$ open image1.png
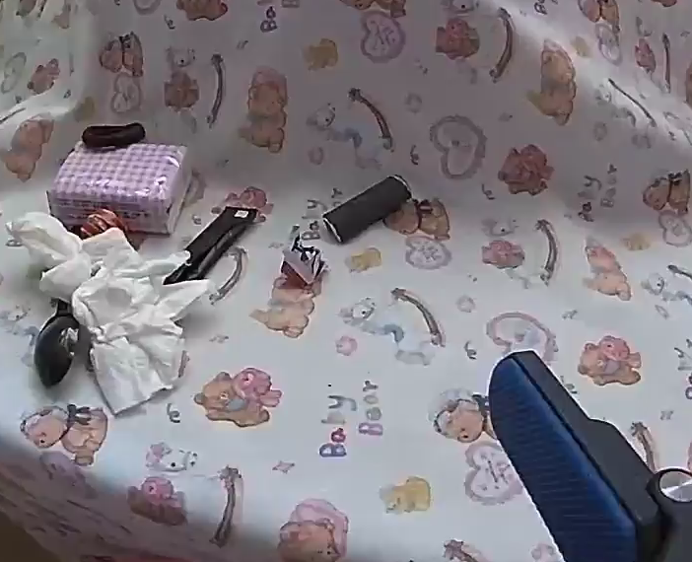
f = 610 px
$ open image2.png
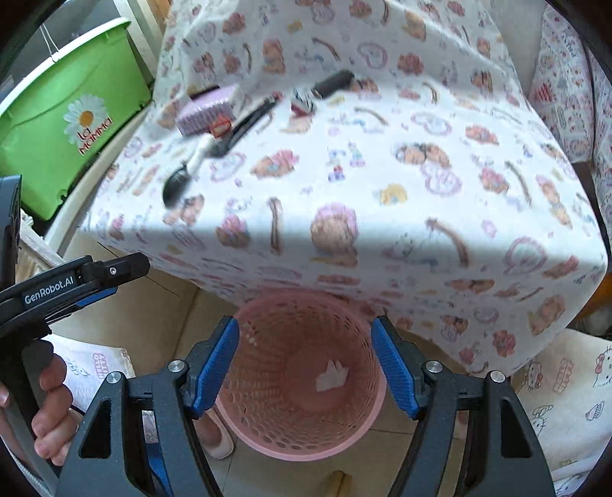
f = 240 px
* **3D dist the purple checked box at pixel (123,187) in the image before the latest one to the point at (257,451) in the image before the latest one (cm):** 16.4
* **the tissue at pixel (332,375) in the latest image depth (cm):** 44.8
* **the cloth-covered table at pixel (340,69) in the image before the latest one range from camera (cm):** 32.2
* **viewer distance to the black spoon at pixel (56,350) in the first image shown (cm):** 23.9
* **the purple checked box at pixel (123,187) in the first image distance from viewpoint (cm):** 30.7
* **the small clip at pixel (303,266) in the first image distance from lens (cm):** 29.5
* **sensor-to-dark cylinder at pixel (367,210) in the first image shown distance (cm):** 32.6
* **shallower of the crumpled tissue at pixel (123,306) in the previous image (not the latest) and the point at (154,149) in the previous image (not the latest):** crumpled tissue at pixel (123,306) in the previous image (not the latest)
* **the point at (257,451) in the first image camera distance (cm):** 22.9
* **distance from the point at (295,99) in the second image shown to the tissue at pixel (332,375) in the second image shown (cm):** 48.0
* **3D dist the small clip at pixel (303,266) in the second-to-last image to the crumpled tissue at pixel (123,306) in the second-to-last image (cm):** 8.8
